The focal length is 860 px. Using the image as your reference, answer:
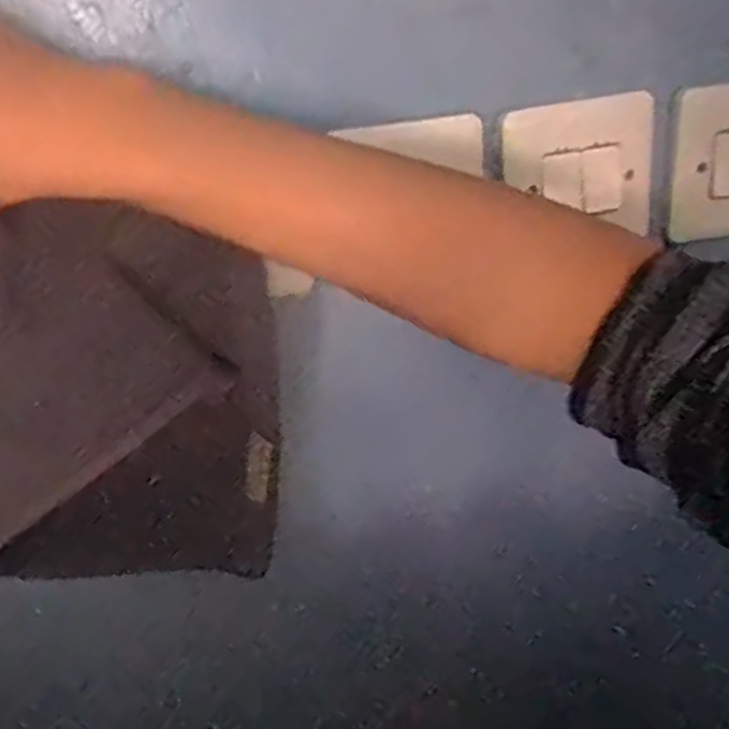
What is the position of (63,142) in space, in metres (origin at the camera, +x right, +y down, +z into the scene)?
(-0.105, -0.078, 0.301)

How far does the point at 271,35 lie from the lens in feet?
1.274

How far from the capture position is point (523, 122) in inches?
16.72

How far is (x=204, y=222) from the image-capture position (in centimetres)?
32.3

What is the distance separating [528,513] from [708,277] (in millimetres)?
172

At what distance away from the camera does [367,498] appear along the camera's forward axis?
47.0 centimetres

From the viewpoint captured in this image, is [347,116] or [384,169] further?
[347,116]

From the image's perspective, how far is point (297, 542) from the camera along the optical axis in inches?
18.58

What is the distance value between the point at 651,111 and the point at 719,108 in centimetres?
3.7

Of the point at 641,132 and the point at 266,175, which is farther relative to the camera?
the point at 641,132

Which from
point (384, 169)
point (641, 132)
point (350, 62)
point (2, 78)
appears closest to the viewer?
point (2, 78)

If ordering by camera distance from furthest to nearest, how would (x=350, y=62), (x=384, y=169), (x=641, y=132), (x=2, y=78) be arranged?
(x=641, y=132) → (x=350, y=62) → (x=384, y=169) → (x=2, y=78)

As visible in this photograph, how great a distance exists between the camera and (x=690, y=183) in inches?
18.12

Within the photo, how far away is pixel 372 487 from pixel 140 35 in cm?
25.2

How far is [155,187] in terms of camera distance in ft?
1.029

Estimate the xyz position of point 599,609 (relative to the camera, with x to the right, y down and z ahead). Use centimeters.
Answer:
(12.1, 12.6, 44.2)

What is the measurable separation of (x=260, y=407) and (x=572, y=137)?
204mm

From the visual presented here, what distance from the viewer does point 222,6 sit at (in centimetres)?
38.2

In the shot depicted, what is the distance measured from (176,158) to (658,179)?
10.37 inches

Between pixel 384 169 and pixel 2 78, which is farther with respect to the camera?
pixel 384 169

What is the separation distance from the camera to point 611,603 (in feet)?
1.444

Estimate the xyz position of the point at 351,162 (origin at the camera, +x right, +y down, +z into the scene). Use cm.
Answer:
(-0.5, -7.8, 33.7)

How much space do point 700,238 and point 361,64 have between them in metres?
0.211
